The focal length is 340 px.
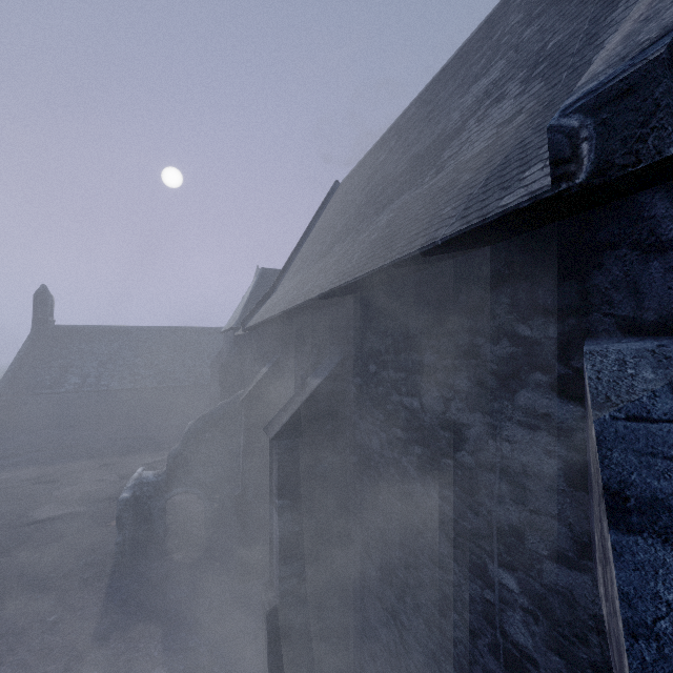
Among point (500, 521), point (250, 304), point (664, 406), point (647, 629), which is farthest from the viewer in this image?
point (250, 304)

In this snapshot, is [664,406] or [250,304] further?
[250,304]

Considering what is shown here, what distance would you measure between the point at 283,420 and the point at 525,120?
4620 mm

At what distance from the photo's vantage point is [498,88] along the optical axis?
4.34 meters

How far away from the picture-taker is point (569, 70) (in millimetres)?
3055

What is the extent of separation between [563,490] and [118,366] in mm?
37926

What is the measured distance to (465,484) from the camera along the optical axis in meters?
3.01

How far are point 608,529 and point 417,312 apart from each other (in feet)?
8.64

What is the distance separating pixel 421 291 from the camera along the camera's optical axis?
3.59 meters

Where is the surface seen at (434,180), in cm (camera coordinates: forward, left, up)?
(443, -130, 206)

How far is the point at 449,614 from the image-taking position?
3.19m

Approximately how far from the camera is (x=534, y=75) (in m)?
3.64

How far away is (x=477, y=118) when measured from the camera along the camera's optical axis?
4414 millimetres

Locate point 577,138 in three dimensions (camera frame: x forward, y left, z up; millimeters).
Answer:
(1590, -1140, 937)

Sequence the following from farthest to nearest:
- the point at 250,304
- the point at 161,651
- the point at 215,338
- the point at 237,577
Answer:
the point at 215,338 → the point at 250,304 → the point at 237,577 → the point at 161,651

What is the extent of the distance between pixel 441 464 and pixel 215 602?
817cm

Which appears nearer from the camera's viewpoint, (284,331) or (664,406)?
(664,406)

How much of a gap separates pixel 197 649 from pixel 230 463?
552 centimetres

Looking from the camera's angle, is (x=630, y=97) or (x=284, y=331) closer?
(x=630, y=97)

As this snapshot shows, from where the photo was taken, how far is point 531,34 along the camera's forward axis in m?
4.40

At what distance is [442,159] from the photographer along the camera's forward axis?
15.6ft

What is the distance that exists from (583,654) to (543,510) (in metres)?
0.82

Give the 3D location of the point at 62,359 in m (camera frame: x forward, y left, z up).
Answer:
(31.61, 25.73, -2.12)
